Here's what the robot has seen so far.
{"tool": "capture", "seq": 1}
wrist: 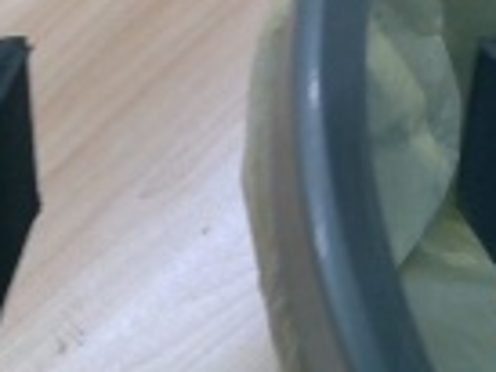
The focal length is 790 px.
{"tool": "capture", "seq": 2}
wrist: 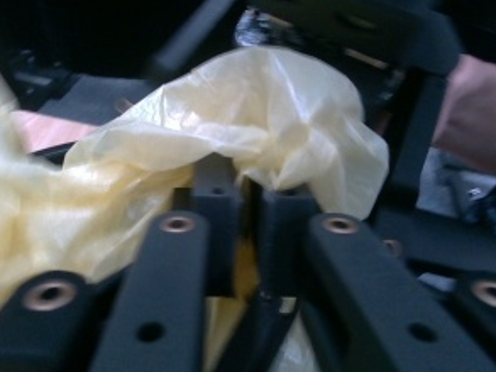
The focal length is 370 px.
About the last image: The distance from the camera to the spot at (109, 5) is 57 in.
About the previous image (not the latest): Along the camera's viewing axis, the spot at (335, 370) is 5 in out.
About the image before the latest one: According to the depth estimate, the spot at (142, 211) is 16 in from the camera.
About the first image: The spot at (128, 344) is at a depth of 15 in.
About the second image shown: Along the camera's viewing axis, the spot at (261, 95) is 4 in out.
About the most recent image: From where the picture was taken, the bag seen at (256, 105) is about 4 in away.
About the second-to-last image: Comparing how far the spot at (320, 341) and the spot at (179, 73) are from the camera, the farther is the spot at (179, 73).
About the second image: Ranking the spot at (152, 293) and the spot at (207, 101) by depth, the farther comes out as the spot at (207, 101).
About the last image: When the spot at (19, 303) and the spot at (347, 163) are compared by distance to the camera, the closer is the spot at (19, 303).
